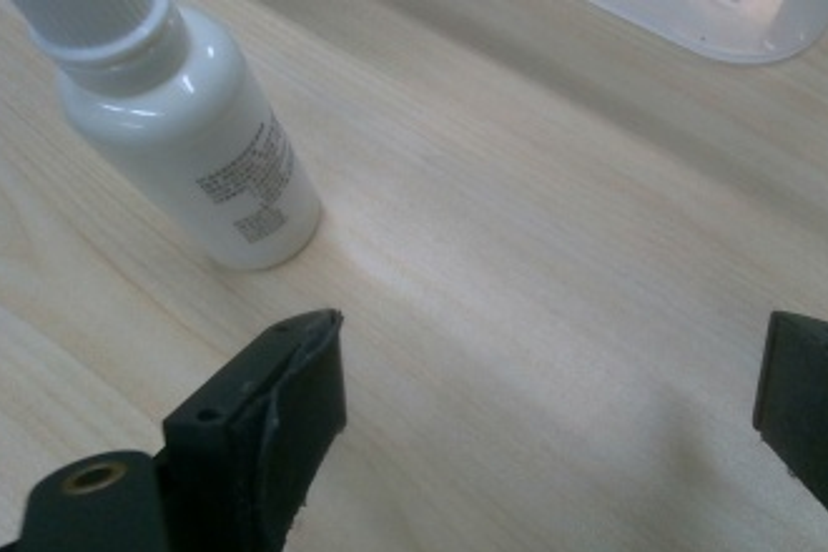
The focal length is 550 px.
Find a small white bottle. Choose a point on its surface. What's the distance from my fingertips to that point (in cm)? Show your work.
Where the fingertips would meet: at (541, 342), depth: about 11.2 cm
Small white bottle: at (161, 94), depth: about 8.7 cm
Ahead = object depth - fingertip depth = 8.7 - 11.2 = -2.5 cm
Right of the fingertips: about -6.3 cm
Down from the fingertips: about -4.2 cm
Total distance = sqrt(ahead^2 + right^2 + down^2) = sqrt((-2.5)^2 + (-6.3)^2 + (-4.2)^2) = 8.0 cm
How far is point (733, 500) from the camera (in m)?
0.116
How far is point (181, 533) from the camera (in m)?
0.063
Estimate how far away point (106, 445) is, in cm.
11.9
